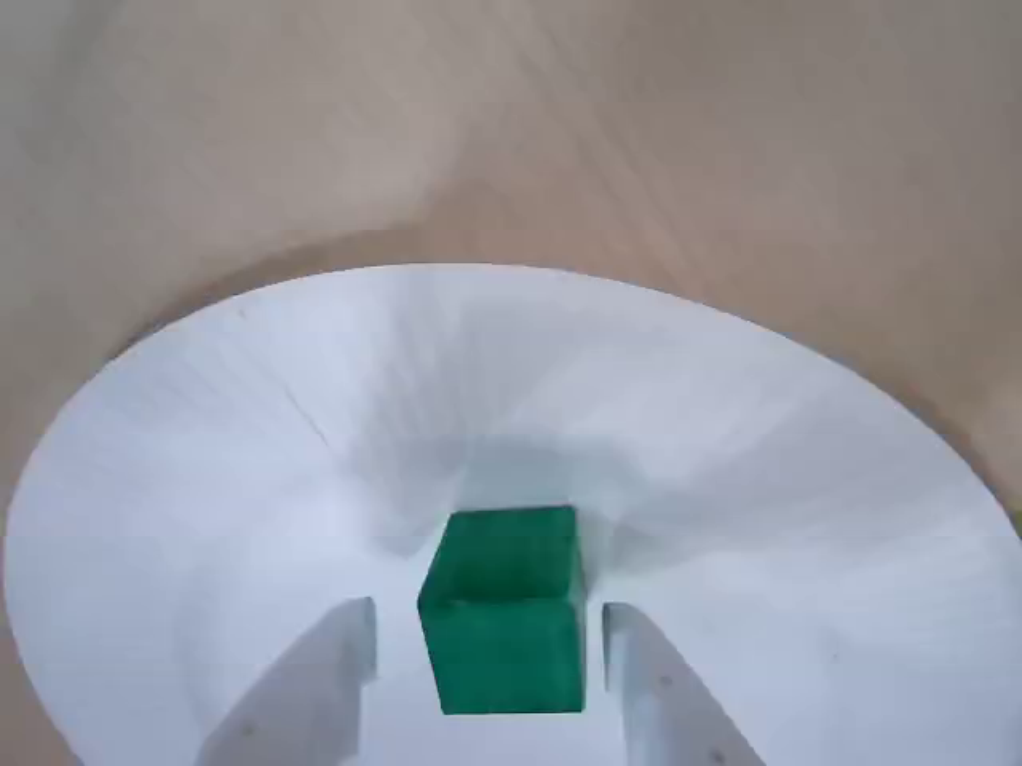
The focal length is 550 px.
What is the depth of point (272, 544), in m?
0.10
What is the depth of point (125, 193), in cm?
8.0
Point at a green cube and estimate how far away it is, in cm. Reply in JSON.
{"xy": [503, 627], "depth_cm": 7.3}
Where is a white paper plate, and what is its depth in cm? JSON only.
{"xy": [478, 385], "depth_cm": 8.1}
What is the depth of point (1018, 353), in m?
0.08
